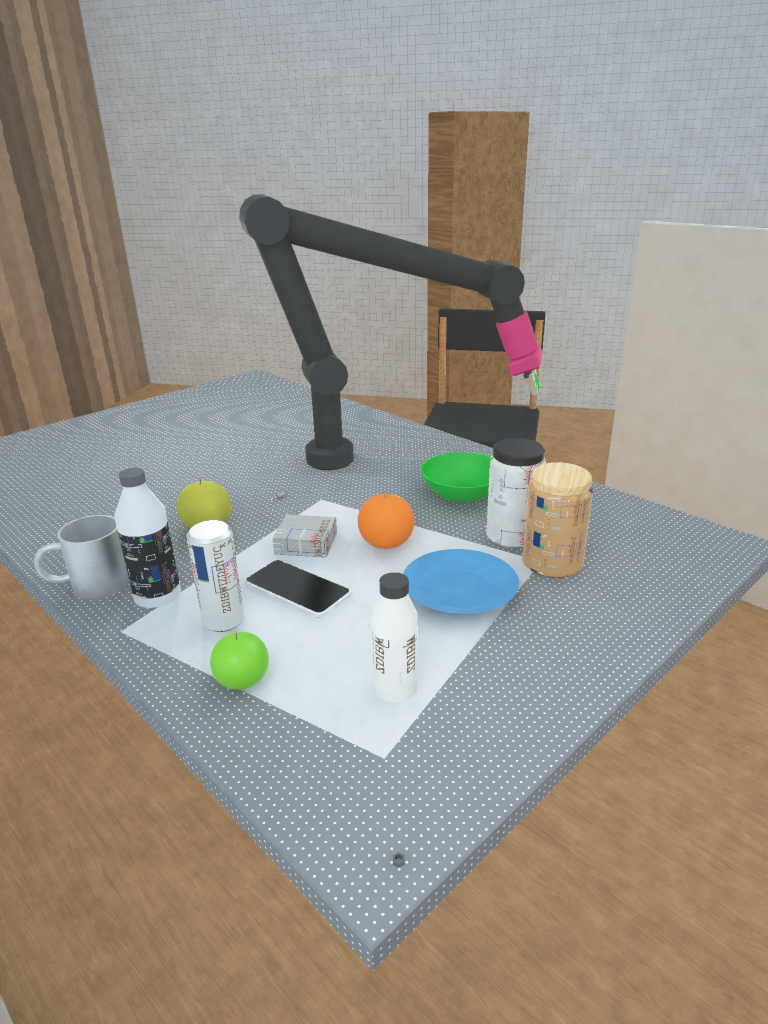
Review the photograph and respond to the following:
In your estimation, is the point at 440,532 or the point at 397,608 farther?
the point at 440,532

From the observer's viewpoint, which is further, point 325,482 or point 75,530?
point 325,482

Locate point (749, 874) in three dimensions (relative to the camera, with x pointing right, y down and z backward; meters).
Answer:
(0.809, 0.802, -1.538)

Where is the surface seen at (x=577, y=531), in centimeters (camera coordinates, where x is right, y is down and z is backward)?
(25.6, 2.6, -91.8)

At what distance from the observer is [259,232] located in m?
1.072

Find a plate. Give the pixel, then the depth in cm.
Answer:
(461, 581), 94.6 cm

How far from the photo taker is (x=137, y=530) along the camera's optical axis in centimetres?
86.1

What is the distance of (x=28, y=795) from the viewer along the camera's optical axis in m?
1.773

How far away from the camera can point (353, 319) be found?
14.049 ft

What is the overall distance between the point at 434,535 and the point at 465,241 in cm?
233.3

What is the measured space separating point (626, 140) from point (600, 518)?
3185 mm

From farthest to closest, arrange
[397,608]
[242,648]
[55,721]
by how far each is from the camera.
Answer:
[55,721]
[242,648]
[397,608]

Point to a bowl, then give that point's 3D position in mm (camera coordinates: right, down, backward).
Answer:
(458,475), at (131, -64, -1225)

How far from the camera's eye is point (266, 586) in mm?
939

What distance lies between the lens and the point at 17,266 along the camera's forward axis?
11.719ft

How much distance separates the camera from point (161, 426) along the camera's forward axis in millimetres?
1509

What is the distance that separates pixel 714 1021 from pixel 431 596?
3.485ft

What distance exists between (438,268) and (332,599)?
0.643 m

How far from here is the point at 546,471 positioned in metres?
0.928
